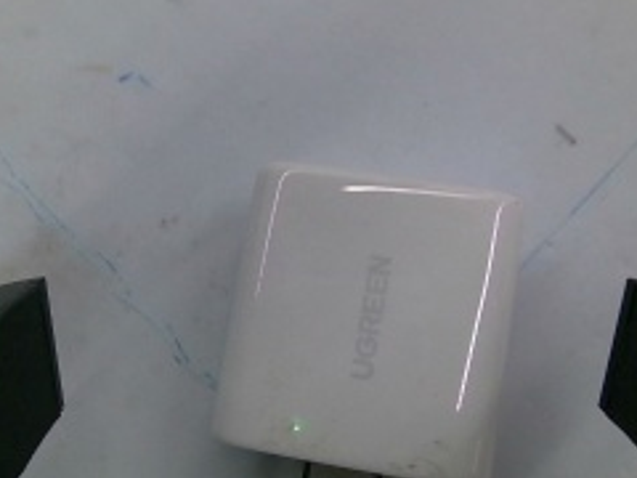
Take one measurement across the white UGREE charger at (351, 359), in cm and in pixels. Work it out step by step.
Real size ≈ 4.5 cm
Endpoints: (227, 343), (501, 379)
Size in pixels = √((501 - 227)² + (379 - 343)²) = 276 px
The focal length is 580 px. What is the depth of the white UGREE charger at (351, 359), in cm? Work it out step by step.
Distance = focal length × real size / size in pixels = 580 × 4.5 / 276 = 9.5 cm
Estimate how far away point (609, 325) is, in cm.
11.7
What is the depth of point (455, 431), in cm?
9.1
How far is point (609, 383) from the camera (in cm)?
9.4
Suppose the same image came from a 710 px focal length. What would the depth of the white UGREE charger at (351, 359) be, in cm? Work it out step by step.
Distance = focal length × real size / size in pixels = 710 × 4.5 / 276 = 11.6 cm
